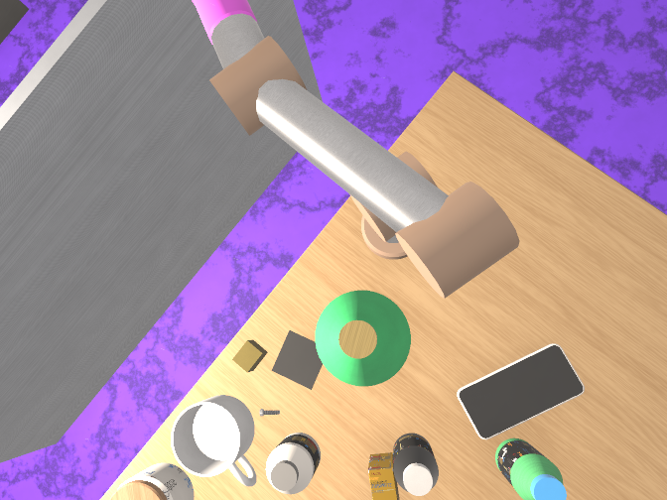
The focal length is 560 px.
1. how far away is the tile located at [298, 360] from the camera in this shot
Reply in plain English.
Relative to the camera, the tile located at [298, 360] sits at a depth of 75.3 cm.
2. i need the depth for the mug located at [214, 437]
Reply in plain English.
The mug located at [214, 437] appears at a camera distance of 74.9 cm.
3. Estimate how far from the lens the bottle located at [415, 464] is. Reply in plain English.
The bottle located at [415, 464] is at a depth of 60.2 cm.
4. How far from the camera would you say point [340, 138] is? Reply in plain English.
The depth at point [340, 138] is 47.3 cm.
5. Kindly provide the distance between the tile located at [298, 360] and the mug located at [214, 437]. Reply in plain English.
Straight-line distance, the tile located at [298, 360] to the mug located at [214, 437]: 15.4 cm.
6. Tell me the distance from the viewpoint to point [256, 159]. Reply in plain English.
In this image, the depth of point [256, 159] is roughly 133.7 cm.
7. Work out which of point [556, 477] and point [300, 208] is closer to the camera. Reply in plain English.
Of point [556, 477] and point [300, 208], the lower depth value goes to point [556, 477].
